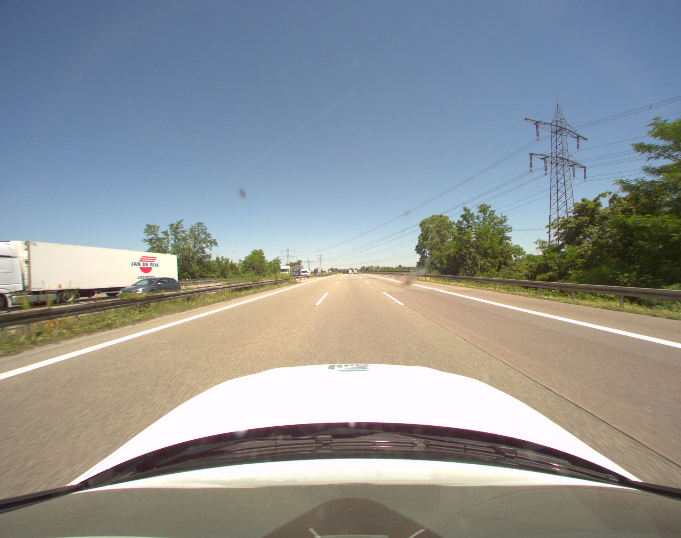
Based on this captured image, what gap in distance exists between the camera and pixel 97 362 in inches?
175

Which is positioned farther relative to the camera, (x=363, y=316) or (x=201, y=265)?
(x=201, y=265)

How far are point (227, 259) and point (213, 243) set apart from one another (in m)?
12.1

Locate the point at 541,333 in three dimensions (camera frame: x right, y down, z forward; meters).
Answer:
(4.51, 1.49, 5.84)

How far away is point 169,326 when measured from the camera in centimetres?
728

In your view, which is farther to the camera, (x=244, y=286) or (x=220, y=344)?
(x=244, y=286)

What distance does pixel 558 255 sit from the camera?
1752 cm

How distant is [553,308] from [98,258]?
28.9m

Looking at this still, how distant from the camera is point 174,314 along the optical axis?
9702 millimetres

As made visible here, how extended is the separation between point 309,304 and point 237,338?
19.1ft

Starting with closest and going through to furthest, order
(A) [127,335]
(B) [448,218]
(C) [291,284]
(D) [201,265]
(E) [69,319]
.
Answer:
(A) [127,335], (E) [69,319], (C) [291,284], (B) [448,218], (D) [201,265]

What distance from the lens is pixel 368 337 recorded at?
223 inches

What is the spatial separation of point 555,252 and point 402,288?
10.9m

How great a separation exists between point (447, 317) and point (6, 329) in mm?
11621

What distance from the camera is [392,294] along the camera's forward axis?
15.5m

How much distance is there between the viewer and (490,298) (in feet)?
41.1

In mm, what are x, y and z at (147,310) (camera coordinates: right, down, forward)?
(-7537, 1621, 9730)

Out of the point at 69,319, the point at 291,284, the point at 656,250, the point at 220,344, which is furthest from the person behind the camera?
the point at 291,284

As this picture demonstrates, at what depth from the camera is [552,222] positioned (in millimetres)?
17808

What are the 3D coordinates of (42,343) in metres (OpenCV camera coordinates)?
(-6.74, 1.66, 5.67)

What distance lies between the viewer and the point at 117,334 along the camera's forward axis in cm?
646

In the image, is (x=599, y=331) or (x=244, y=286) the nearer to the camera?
(x=599, y=331)

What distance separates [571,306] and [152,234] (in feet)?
200
